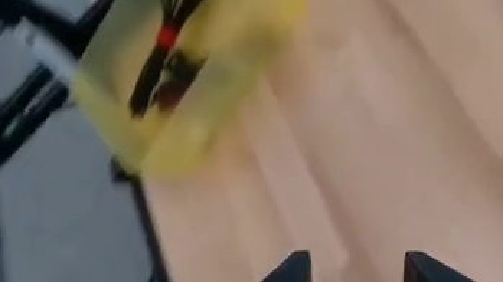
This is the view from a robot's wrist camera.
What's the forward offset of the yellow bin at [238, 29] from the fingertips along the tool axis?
I'd say 35.4 cm.
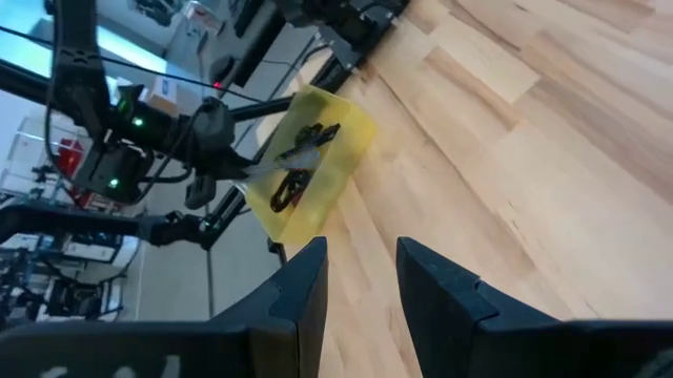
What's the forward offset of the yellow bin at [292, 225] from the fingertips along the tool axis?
I'd say 40.1 cm.
